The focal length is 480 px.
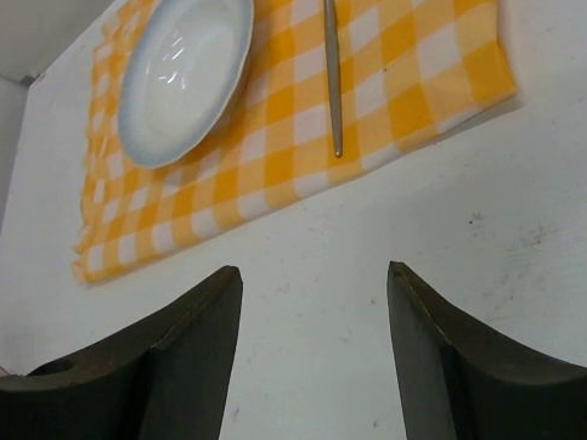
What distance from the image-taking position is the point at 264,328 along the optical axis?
316 millimetres

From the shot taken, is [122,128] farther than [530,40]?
Yes

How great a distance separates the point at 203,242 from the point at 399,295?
280 millimetres

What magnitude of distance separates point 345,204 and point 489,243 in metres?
0.094

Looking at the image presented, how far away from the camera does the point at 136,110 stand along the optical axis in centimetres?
44.4

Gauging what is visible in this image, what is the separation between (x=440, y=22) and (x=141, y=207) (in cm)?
30.2

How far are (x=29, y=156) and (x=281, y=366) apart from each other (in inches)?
24.20

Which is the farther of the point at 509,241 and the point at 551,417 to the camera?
the point at 509,241

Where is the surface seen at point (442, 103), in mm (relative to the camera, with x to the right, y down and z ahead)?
(78, -60, 244)

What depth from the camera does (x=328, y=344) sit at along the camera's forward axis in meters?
0.278

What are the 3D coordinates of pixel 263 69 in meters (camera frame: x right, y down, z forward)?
(-0.023, -0.114, 0.367)

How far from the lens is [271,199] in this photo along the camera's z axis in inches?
12.98

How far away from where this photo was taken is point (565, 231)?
0.202 metres

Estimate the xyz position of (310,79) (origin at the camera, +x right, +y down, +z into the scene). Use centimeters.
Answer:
(1.2, -9.7, 32.9)

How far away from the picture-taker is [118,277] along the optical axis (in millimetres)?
464

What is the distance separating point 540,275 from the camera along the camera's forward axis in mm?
206

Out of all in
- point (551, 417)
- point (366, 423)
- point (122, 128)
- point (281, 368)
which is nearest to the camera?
point (551, 417)

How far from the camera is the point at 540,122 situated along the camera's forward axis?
22.0 cm

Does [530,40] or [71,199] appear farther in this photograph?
[71,199]

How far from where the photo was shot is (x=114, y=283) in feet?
1.534

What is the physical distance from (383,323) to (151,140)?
0.264 m

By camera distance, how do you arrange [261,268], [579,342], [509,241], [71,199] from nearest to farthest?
[579,342] < [509,241] < [261,268] < [71,199]

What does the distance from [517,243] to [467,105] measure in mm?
73
